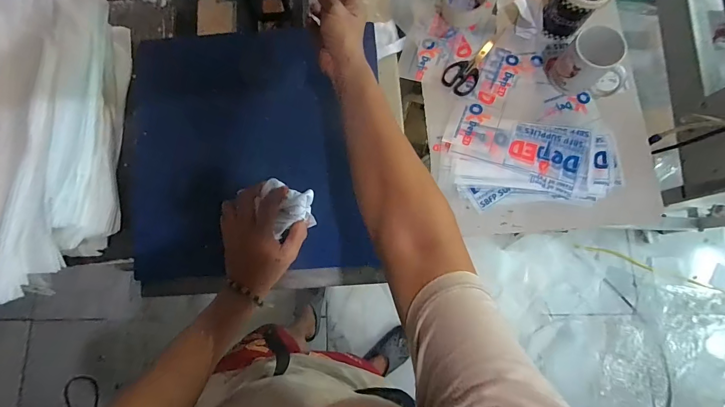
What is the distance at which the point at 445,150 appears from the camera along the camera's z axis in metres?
0.638

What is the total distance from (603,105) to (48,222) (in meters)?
0.914

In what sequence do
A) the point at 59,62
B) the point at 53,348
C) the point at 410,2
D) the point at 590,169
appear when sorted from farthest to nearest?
the point at 53,348 → the point at 410,2 → the point at 590,169 → the point at 59,62

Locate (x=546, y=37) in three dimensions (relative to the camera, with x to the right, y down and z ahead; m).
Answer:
(0.357, -0.324, 0.672)

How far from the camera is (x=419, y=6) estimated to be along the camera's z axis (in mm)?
688

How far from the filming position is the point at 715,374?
1.147 m

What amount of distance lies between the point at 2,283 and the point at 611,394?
161.6 cm

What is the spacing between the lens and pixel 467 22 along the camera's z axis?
679mm

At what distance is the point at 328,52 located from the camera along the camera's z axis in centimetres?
42.7

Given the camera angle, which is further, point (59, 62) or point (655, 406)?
point (655, 406)

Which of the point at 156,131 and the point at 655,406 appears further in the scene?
the point at 655,406

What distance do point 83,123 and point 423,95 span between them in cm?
56.8

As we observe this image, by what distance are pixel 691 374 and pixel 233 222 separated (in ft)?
5.188

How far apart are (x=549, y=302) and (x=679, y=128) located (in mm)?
798

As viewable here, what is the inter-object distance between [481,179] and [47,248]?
0.667 meters

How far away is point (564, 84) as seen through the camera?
2.052ft

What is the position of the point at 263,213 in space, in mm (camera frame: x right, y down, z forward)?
(-135, 13, 470)

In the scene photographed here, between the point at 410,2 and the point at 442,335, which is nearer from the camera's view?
the point at 442,335

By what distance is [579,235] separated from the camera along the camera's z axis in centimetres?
128.9

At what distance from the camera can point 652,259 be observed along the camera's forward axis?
4.196 feet

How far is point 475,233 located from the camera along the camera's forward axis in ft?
2.044

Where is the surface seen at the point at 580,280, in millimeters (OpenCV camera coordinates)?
(812, 289, 1289)

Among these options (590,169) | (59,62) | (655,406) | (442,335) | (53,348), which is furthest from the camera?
(53,348)
